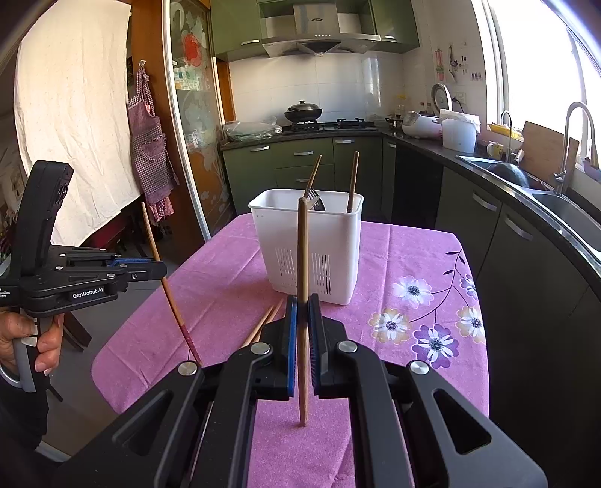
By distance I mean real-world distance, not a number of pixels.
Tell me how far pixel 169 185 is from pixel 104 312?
3.778ft

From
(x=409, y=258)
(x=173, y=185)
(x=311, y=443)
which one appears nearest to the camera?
(x=311, y=443)

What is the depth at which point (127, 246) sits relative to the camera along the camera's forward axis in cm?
207.0

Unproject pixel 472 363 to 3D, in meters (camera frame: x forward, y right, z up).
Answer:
(0.211, 0.229, -0.153)

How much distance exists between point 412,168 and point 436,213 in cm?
34.7

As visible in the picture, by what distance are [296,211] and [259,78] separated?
85.99 inches

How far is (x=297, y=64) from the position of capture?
5.478 ft

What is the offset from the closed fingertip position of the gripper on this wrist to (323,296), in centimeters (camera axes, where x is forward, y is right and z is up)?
(21.2, 3.6, -3.7)

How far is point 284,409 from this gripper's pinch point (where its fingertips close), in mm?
170

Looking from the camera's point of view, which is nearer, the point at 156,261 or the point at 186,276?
the point at 156,261

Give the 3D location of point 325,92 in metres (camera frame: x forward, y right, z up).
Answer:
(1.831, 0.261, 1.468)

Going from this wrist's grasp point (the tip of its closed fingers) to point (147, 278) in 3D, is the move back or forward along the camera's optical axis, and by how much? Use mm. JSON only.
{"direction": "forward", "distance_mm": 51}

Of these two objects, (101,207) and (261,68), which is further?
(261,68)

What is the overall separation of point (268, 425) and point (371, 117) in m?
2.393

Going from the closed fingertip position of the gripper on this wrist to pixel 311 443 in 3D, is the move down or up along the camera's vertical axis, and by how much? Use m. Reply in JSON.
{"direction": "down", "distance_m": 0.168}

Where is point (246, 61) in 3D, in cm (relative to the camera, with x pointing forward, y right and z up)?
(163.2, -48.9, 177.9)

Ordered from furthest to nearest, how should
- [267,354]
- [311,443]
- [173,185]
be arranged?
[173,185] → [311,443] → [267,354]

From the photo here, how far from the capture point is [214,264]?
46.0cm

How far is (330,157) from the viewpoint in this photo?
1.681 meters

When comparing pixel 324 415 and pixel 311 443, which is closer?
pixel 311 443

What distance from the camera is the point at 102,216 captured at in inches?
31.79

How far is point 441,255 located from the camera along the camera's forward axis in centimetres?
40.1

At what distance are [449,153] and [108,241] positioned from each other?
227.7 cm

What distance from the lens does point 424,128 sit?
1138 millimetres

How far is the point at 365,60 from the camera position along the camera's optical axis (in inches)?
63.69

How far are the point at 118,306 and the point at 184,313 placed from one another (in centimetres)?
159.5

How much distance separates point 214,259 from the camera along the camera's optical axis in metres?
0.477
